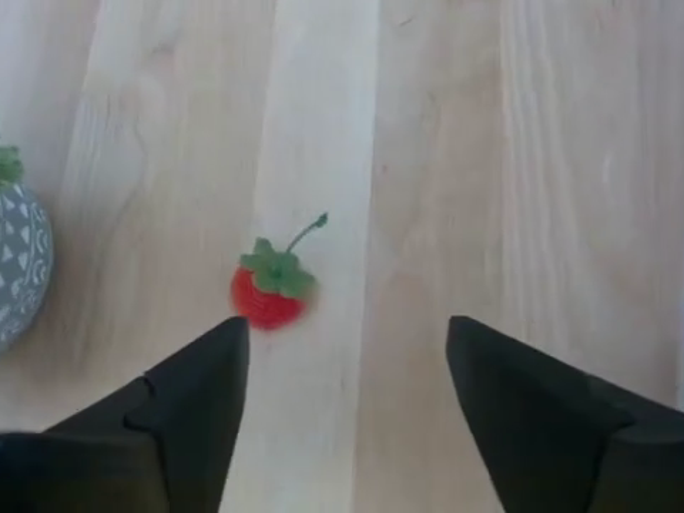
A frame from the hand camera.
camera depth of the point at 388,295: 0.167m.
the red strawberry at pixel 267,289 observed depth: 0.169m.
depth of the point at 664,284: 0.154m.
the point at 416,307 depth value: 0.164m.
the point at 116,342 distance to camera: 0.180m.
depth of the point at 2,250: 0.151m.
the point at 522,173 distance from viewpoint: 0.169m.
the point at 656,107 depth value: 0.166m.
